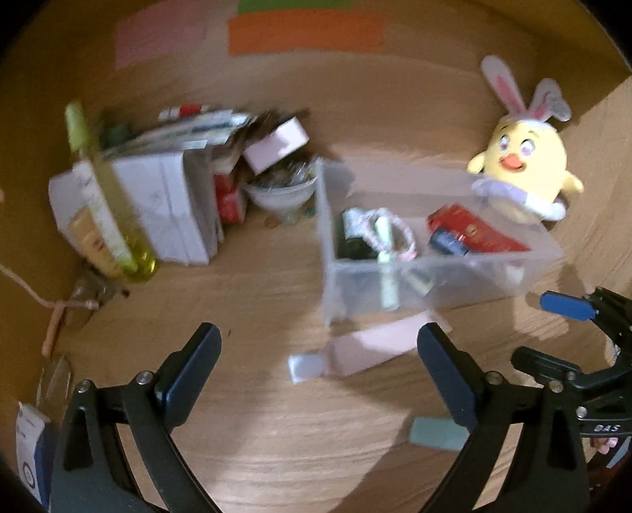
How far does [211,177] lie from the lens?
246 millimetres

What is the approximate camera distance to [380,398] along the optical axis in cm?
16.5

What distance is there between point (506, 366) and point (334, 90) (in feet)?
1.269

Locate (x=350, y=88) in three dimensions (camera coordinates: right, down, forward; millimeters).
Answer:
(47, -234, 288)

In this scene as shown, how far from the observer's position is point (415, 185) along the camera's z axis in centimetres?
29.1

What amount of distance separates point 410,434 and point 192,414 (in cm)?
16.7

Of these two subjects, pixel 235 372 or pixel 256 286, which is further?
pixel 256 286

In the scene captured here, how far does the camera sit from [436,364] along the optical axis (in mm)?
87

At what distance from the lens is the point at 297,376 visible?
0.560 feet

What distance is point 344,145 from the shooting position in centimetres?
35.0

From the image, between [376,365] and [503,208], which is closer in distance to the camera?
[376,365]

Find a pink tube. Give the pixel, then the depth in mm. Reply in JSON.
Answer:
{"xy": [373, 351], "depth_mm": 185}

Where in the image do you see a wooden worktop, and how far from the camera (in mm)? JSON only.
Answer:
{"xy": [259, 302], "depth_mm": 233}

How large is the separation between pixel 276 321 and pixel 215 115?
0.249 m

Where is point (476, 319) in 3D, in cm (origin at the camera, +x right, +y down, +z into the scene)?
(16.2, 6.4, 20.8)

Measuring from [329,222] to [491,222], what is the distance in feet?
0.875

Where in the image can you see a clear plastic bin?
(442,286)

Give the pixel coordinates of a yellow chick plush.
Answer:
(527, 168)

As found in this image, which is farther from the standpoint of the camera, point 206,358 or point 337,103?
point 337,103

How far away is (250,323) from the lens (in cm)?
21.7

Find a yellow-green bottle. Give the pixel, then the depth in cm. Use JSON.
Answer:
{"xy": [112, 213], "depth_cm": 18.7}

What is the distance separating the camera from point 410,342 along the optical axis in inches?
7.52
